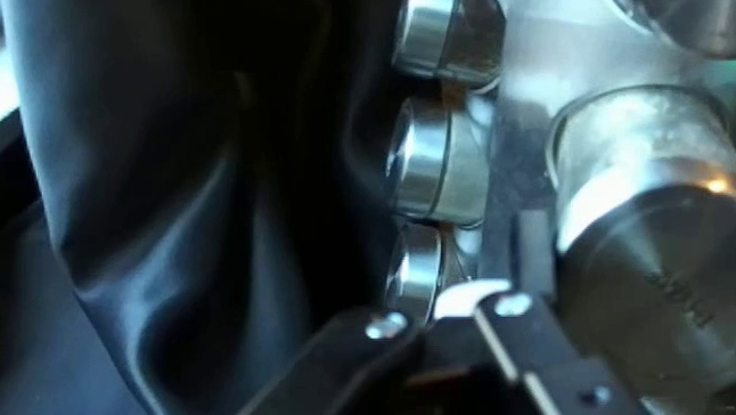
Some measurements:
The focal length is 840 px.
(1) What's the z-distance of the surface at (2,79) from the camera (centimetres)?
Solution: 48.1 centimetres
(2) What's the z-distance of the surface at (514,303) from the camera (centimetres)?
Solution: 12.4 centimetres
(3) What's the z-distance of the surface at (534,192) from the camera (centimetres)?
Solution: 24.6 centimetres
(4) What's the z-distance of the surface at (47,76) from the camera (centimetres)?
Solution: 32.7 centimetres
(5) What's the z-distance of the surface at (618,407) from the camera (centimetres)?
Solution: 9.2 centimetres
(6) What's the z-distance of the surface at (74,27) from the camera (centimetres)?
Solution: 31.7 centimetres
